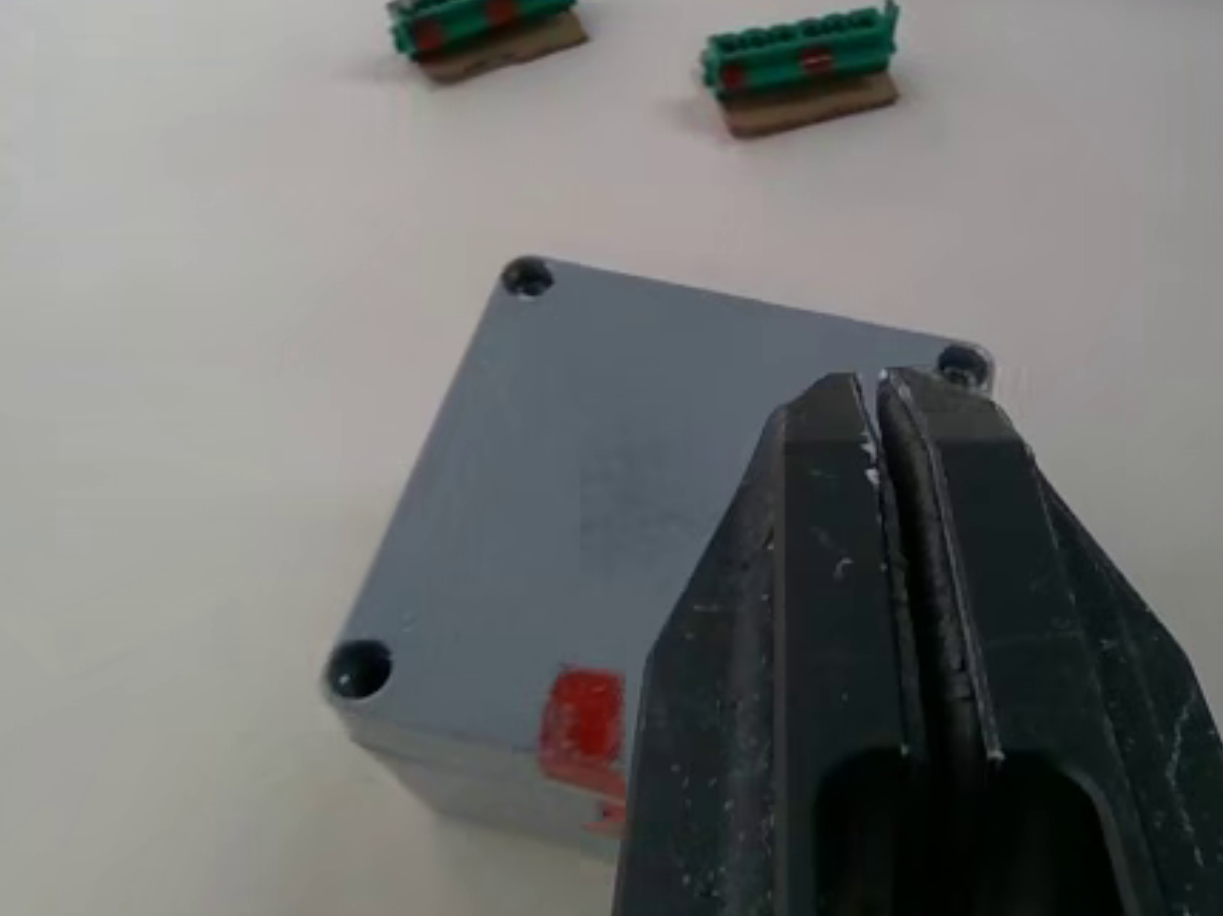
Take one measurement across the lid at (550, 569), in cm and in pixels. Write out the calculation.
Actual span ≈ 7.4 cm
Edges: (404, 784), (736, 300)
Span in pixels = √((736 − 404)² + (784 − 300)²) = 587 px
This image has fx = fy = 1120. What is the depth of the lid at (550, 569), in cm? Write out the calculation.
Distance from the camera = focal length × actual span ÷ span in pixels = 1120 × 7.4 ÷ 587 = 14.1 cm
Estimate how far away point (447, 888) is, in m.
0.149
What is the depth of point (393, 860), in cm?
15.1
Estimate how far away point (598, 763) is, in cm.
11.6
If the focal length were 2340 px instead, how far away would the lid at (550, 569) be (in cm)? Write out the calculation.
Distance from the camera = focal length × actual span ÷ span in pixels = 2340 × 7.4 ÷ 587 = 29.5 cm
